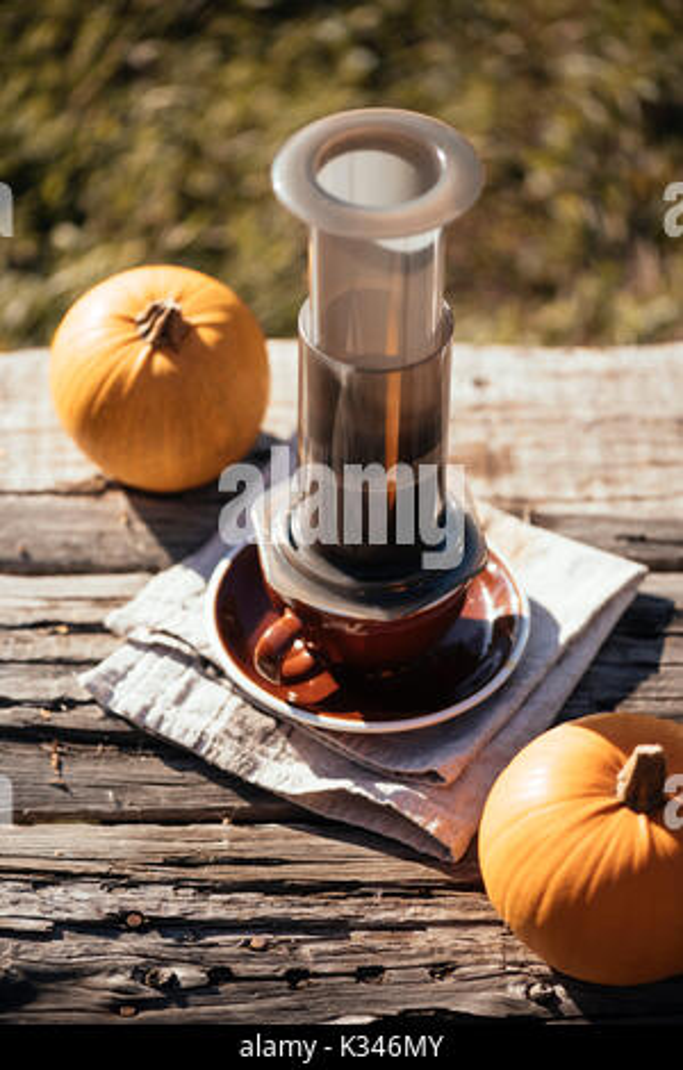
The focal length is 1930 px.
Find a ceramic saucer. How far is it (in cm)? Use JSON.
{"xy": [376, 695], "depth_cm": 92.1}
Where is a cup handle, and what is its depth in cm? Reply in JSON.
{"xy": [283, 652], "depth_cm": 90.3}
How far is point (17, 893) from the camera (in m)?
0.884
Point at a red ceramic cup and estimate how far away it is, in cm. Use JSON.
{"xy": [349, 638], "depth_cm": 88.7}
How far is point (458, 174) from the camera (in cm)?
76.2
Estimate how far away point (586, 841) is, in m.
0.828
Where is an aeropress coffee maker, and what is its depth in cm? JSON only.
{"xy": [367, 413], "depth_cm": 81.7}
